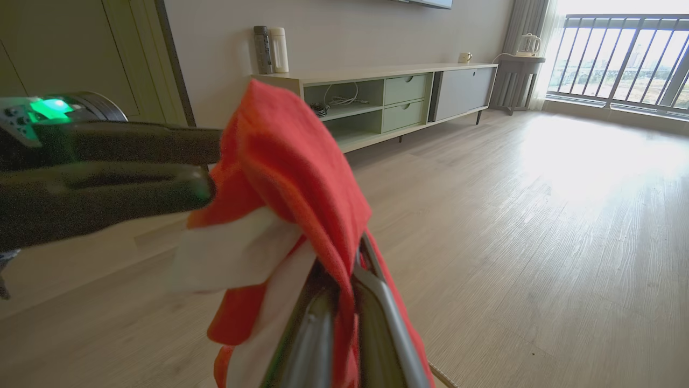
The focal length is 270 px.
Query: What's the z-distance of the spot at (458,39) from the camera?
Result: ~2.34 m.
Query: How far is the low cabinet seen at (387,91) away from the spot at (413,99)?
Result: ~0.25 m.
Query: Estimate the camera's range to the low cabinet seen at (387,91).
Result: ~1.46 m.
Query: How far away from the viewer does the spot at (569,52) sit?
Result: ~2.70 m.
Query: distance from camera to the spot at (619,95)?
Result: ~2.55 m.
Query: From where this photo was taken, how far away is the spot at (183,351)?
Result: ~0.64 m.
